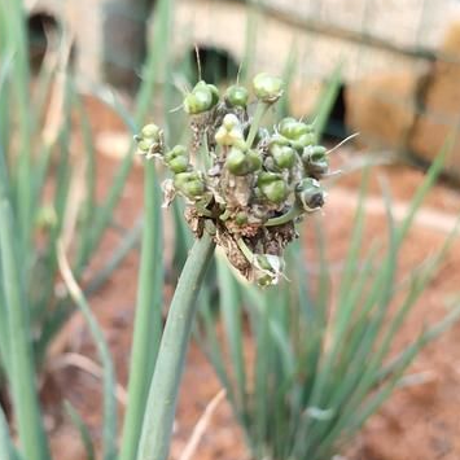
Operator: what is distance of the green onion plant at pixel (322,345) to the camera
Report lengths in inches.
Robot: 39.6 inches.
